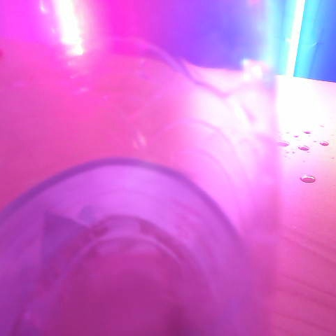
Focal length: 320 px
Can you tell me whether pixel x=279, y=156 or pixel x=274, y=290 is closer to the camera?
Looking at pixel x=279, y=156 and pixel x=274, y=290, what sits nearer the lens is pixel x=274, y=290.
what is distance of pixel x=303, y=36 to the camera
Pixel x=303, y=36 is at a depth of 1472mm.
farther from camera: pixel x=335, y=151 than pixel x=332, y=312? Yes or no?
Yes
